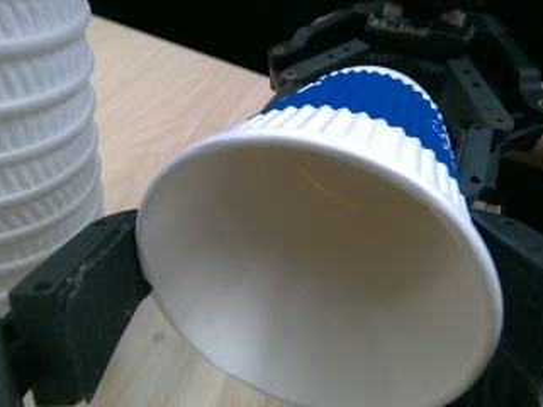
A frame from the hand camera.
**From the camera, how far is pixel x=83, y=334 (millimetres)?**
65 mm.

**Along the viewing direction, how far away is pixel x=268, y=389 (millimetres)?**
87 mm.

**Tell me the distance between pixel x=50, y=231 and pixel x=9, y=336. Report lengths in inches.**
3.1 in.

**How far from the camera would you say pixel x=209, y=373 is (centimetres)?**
19.1 cm.

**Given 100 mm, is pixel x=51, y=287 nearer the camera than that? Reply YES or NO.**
YES.

